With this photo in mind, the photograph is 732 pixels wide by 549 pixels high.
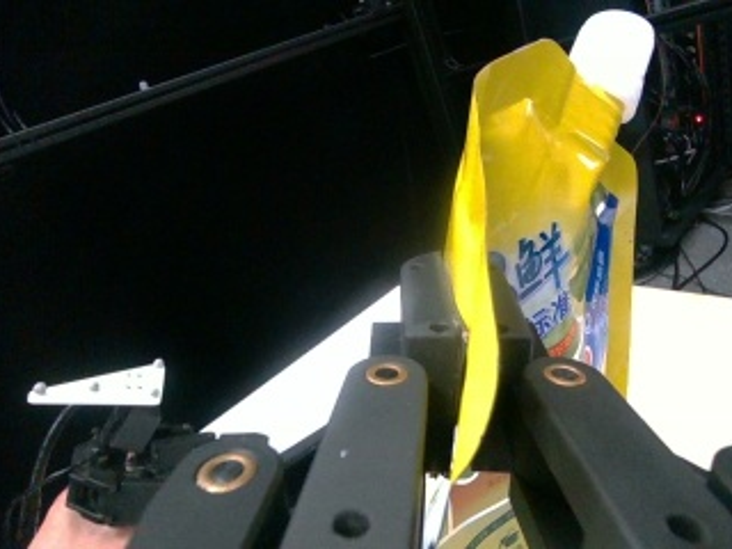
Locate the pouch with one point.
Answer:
[547, 229]

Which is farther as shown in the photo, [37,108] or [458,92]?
[458,92]

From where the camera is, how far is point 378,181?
1375 millimetres

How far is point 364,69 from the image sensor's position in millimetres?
1301

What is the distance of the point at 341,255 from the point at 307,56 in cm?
50.1

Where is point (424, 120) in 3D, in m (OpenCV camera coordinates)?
(0.170, -0.445, 1.422)

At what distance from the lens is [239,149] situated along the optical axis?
1.157 meters

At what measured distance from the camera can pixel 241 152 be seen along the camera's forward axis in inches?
45.74

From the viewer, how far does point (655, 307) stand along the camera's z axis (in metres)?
0.453

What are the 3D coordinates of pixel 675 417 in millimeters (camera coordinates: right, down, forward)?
(225, 104, 345)

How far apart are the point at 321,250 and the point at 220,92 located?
441mm

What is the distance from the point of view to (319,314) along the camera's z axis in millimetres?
1328

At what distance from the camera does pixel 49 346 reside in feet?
3.339

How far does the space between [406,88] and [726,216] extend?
1.350m

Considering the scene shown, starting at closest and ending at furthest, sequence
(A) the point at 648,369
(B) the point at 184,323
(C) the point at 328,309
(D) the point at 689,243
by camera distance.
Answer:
(A) the point at 648,369, (B) the point at 184,323, (C) the point at 328,309, (D) the point at 689,243

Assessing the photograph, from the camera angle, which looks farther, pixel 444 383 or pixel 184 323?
pixel 184 323

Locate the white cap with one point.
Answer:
(614, 51)

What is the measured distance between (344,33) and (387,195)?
0.426 meters

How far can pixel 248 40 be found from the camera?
3.774 feet
